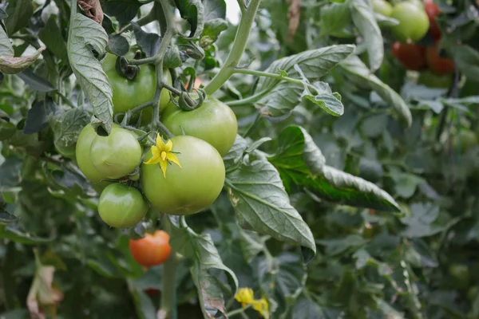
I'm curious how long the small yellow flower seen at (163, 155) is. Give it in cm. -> 3.4
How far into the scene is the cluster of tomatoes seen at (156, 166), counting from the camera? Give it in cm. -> 67.3
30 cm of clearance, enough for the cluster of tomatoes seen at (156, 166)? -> yes
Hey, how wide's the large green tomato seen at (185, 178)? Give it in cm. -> 6.7
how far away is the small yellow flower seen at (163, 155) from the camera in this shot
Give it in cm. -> 65.4
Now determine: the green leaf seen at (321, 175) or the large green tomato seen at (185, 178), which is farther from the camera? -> green leaf
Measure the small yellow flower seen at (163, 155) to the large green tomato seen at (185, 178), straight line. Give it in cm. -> 2.9
